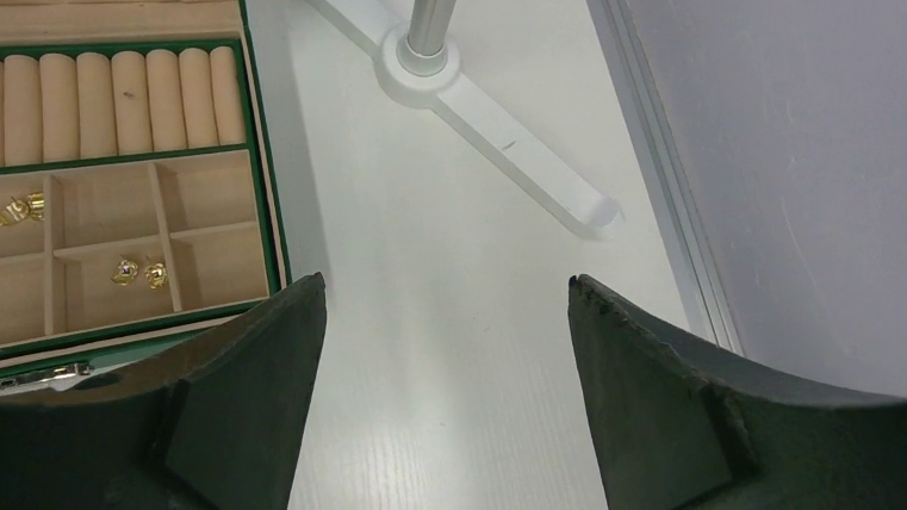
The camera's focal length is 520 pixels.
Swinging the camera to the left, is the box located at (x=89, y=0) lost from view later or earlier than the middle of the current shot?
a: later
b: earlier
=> a
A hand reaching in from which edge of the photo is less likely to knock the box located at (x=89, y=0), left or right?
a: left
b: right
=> b
